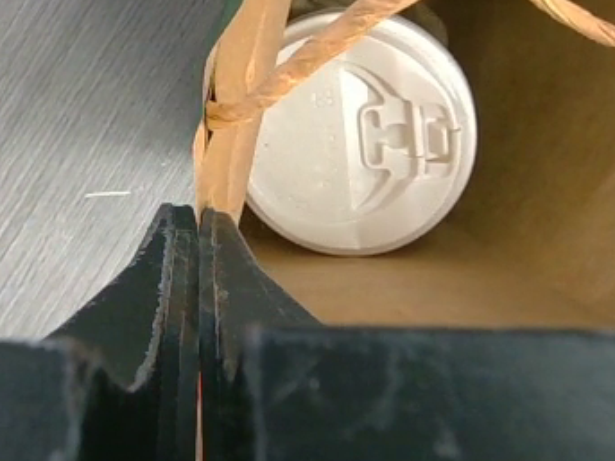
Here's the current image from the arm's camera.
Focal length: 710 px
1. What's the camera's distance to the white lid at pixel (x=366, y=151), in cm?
24.7
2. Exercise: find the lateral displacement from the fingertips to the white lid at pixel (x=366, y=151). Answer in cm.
5.8 to the right
